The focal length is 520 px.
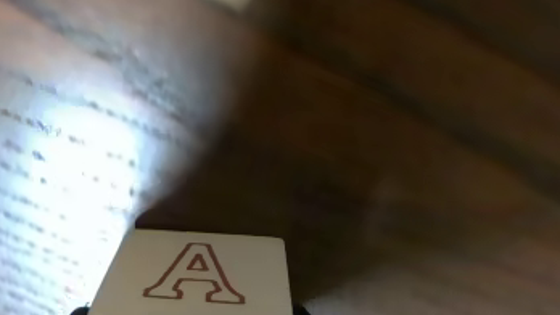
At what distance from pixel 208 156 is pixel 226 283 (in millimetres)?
23

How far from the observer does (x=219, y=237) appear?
100 millimetres

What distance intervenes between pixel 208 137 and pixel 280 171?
0.014 m

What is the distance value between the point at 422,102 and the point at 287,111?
22mm

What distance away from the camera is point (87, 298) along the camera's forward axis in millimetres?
107

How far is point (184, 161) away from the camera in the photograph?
0.095 m

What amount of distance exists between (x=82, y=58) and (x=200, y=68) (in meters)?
0.021

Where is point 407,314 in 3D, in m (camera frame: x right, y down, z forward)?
(0.024, 0.031, 0.107)

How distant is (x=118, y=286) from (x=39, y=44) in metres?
0.045

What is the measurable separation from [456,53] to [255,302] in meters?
0.051

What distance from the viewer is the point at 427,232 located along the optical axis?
0.330 feet

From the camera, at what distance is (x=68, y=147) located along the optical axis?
94 mm

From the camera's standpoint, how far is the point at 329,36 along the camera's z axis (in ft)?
0.288

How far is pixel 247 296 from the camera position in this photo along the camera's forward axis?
83 mm

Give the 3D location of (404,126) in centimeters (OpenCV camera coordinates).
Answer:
(2.0, -0.5, 9.3)

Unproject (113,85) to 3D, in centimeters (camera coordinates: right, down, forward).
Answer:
(-3.0, -1.3, 9.0)

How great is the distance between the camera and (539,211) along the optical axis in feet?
0.325

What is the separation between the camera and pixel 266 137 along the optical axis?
3.70 inches
